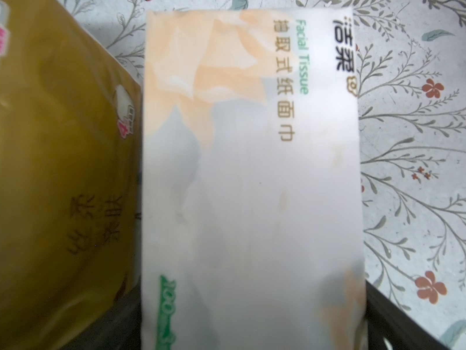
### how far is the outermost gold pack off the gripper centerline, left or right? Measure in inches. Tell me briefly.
Something like 2.8 inches left.

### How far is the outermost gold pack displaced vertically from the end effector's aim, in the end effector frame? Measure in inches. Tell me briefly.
Estimate: 3.1 inches up.

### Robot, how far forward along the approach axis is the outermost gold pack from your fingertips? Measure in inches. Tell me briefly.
Approx. 0.6 inches.

